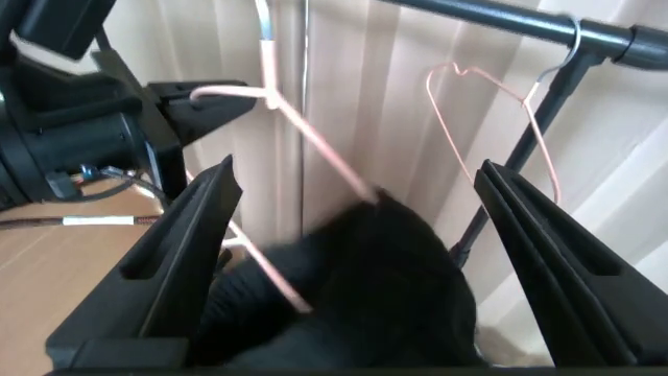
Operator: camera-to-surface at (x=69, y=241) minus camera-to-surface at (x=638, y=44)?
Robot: Roughly 1.061 m farther from the camera.
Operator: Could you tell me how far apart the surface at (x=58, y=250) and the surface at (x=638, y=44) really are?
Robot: Around 1.728 m.
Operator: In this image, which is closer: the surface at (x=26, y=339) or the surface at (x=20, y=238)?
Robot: Going with the surface at (x=26, y=339).
